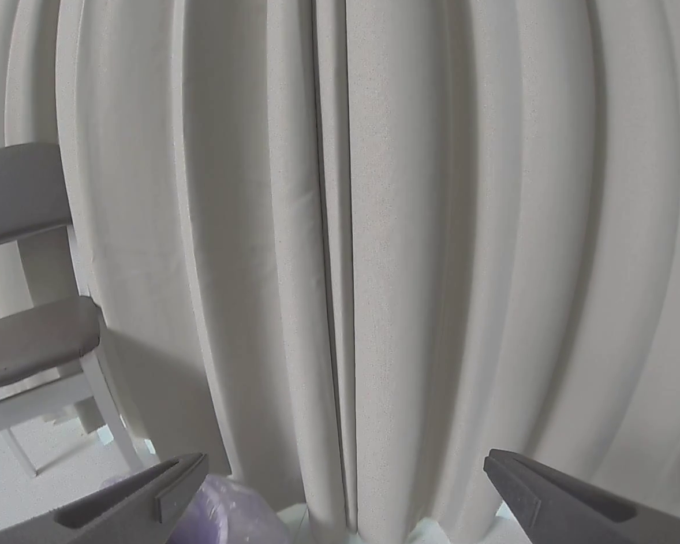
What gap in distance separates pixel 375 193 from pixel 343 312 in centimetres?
12.6

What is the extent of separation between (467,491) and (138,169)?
70.2 centimetres

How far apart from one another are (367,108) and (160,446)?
661 mm

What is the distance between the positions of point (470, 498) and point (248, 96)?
0.634 meters

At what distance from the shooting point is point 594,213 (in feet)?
1.015

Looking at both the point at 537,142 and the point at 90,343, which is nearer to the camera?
the point at 537,142

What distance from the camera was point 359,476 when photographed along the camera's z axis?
374 mm

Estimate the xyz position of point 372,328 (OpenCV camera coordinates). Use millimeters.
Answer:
(35, 60, 311)

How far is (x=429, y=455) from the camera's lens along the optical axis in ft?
1.227

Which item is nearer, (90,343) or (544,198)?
(544,198)

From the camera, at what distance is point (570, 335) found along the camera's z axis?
0.351 metres

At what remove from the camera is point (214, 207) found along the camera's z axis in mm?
343

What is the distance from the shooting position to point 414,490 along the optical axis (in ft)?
1.174

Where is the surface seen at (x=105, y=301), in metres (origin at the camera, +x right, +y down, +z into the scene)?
(-0.381, 0.039, 0.409)

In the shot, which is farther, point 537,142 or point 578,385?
point 578,385

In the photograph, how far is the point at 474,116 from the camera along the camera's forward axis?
11.55 inches

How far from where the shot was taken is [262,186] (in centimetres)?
37.2

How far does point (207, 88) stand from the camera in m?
0.308

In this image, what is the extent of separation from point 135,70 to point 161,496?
549 millimetres

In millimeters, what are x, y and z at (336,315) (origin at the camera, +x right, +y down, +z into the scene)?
(-4, 46, 317)

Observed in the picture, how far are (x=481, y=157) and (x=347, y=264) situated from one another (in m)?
0.189
